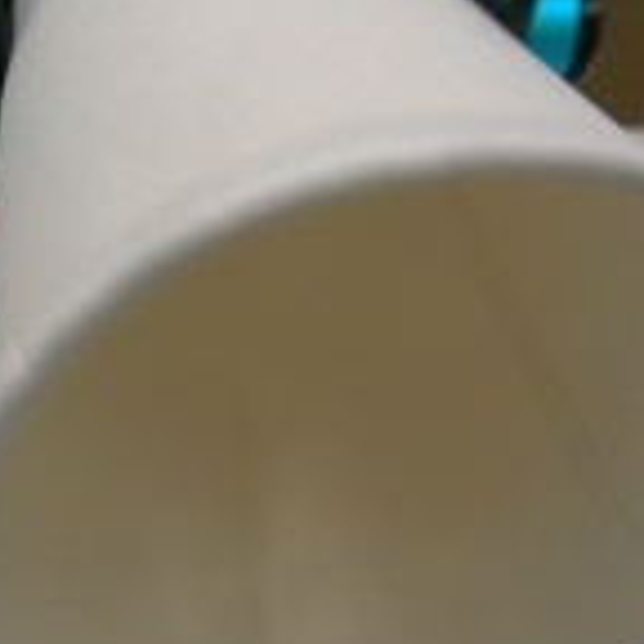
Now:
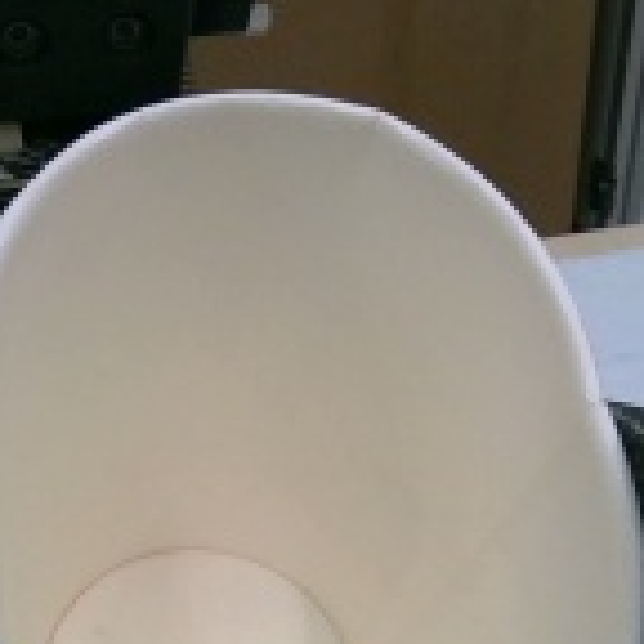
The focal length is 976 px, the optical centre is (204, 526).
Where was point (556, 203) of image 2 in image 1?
[634, 97]
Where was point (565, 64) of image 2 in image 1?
out of view
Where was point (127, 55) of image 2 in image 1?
out of view
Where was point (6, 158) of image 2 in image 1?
out of view
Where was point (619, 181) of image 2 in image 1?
out of view
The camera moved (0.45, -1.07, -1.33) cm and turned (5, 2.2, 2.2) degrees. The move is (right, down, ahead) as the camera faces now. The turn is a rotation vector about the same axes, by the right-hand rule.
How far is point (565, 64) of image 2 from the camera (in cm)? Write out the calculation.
Match in image 1: out of view, so can't triangulate
Estimated depth ≈ 187.6 cm
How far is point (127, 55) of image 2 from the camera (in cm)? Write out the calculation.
Match in image 1: out of view, so can't triangulate
Estimated depth ≈ 18.6 cm
